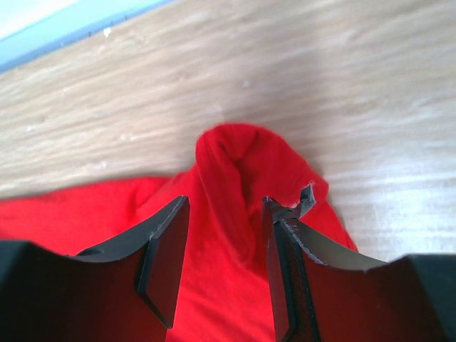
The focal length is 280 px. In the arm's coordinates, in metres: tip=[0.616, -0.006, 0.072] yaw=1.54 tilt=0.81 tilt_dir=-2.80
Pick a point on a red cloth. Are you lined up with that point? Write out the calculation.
Red cloth: pixel (246, 164)
Where the gripper would land if lowered vertically: (237, 196)
Offset right in the picture: about 0.002 m
Offset up in the picture: about 0.019 m
Picture right, in the arm's axes = (cos(yaw), sin(yaw)) = (cos(1.54), sin(1.54)) = (0.031, 1.000)
Picture up, in the arm's axes = (-sin(yaw), cos(yaw)) = (-1.000, 0.031)
Move = offset right * picture right + offset up * picture up = 0.002 * (0.031, 1.000) + 0.019 * (-1.000, 0.031) = (-0.019, 0.003) m
Target = tip + move = (0.616, -0.006) + (-0.019, 0.003) = (0.597, -0.003) m
Length of the move = sqrt((-0.019)^2 + 0.003^2) = 0.019 m
Lined up (within 0.02 m)? 0.019 < 0.02, so yes
